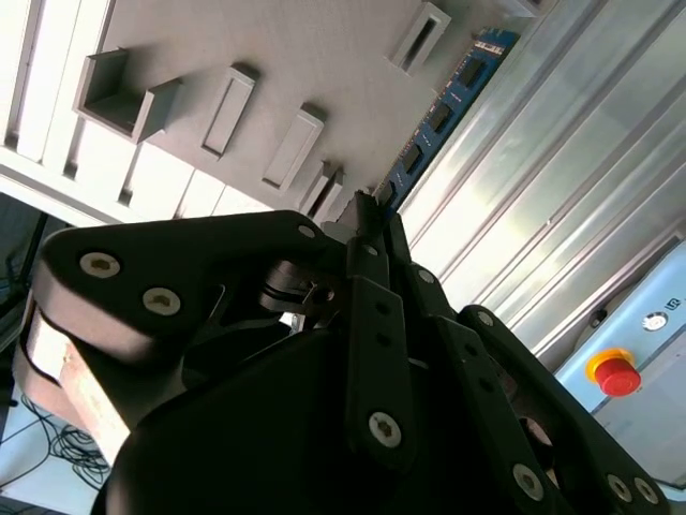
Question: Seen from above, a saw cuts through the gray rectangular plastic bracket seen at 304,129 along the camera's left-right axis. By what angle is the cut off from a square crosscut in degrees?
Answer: 32°

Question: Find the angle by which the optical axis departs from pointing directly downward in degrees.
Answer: 31°

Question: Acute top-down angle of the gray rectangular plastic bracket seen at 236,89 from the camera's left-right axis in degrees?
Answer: 59°

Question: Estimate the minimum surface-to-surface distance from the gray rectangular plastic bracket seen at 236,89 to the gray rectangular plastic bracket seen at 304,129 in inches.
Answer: 1.1 inches

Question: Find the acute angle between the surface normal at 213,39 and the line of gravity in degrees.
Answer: 0°

